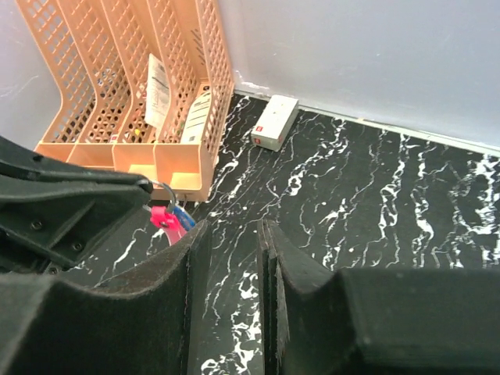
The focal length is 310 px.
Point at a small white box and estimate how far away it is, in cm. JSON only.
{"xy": [271, 129], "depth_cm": 58.3}
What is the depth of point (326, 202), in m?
0.52
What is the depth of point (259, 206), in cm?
54.0
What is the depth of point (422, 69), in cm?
49.9
